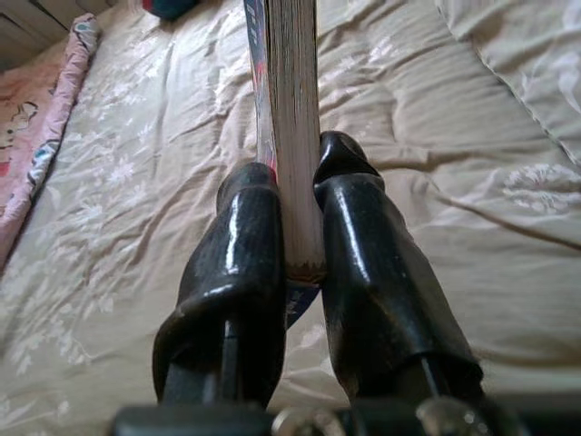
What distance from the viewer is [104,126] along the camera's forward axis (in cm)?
88.5

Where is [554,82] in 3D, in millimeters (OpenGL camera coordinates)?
(243, 120, -325)

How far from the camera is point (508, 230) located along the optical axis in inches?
13.31

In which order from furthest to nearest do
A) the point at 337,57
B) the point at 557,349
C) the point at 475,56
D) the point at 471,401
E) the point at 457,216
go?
the point at 337,57 → the point at 475,56 → the point at 457,216 → the point at 557,349 → the point at 471,401

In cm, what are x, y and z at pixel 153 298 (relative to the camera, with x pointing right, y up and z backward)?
(-19.1, -12.1, -51.7)

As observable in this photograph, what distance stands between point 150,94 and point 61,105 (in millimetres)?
331

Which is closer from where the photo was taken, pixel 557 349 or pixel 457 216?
pixel 557 349

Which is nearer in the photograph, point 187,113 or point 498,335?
point 498,335

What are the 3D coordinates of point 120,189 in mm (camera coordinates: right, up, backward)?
(-330, 49, -713)

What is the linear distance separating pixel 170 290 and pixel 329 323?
0.478 meters

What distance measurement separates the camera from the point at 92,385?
0.488 m

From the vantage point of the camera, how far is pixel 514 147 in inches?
14.78

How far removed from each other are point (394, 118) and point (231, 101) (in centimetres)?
33.3

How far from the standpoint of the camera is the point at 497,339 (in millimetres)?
305

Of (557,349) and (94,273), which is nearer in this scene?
(557,349)

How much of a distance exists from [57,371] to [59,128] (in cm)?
67.6

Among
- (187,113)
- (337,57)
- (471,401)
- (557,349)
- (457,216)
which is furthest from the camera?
(187,113)

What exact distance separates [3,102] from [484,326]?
1574 mm

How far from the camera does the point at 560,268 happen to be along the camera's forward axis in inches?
11.94

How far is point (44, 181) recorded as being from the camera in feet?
2.866

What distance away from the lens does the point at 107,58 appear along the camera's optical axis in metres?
1.101

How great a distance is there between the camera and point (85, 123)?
0.942m

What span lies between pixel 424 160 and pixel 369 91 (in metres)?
0.165
